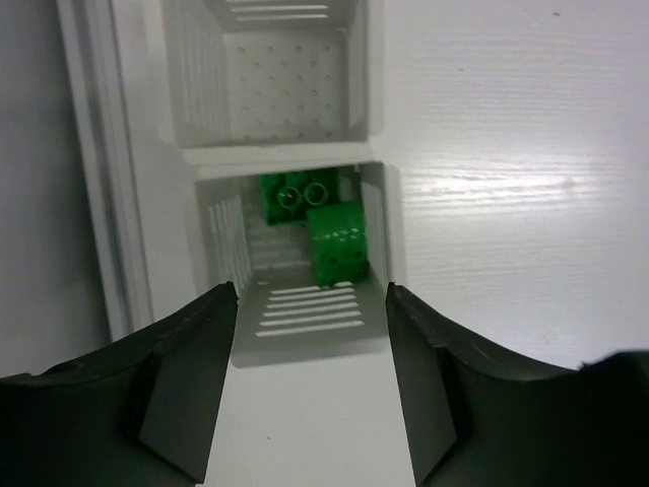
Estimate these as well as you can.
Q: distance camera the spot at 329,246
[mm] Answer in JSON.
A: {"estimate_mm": 223}
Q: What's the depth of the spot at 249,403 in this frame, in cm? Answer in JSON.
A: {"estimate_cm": 28.9}
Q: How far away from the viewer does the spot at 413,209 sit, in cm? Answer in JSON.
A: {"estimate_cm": 26.3}
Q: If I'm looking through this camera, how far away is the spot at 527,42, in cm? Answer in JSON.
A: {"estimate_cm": 24.3}
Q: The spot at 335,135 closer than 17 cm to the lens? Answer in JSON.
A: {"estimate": false}
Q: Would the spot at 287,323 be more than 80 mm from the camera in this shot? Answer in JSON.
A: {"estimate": true}
